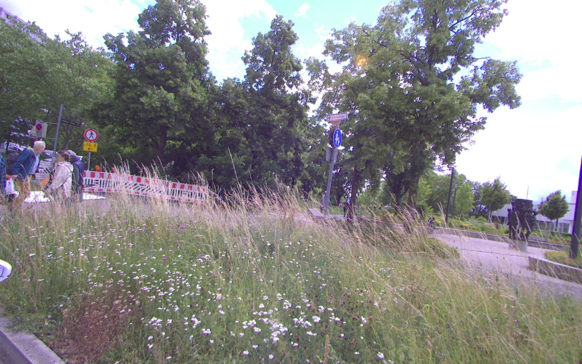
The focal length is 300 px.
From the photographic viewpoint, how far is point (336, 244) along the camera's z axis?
5.47m

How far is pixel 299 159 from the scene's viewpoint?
2029 centimetres

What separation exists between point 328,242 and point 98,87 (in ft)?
62.6

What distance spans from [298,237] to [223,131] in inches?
700

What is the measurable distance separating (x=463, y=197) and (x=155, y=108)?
41579 millimetres

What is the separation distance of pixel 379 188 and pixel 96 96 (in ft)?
52.7

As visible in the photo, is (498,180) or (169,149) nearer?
(169,149)

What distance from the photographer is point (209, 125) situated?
1747 centimetres

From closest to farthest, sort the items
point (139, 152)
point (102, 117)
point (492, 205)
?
1. point (102, 117)
2. point (139, 152)
3. point (492, 205)

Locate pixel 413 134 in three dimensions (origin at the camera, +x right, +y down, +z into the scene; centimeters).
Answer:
(465, -205, 1145)

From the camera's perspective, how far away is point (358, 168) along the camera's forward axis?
1451 centimetres

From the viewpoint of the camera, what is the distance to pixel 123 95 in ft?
55.6

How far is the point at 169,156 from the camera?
19802 mm

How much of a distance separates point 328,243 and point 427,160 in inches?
295

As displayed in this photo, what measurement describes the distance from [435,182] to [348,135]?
67.9 m

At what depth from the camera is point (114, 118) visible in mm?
15783

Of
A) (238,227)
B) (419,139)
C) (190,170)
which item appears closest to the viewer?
(238,227)

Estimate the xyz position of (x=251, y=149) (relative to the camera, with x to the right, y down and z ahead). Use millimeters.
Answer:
(-2480, -2409, 18285)

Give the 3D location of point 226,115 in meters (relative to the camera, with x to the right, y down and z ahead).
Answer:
(-3.74, -4.08, 17.00)

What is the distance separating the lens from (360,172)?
635 inches

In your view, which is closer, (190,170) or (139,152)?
(190,170)

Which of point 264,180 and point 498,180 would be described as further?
point 498,180

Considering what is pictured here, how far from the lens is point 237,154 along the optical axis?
16.9 meters
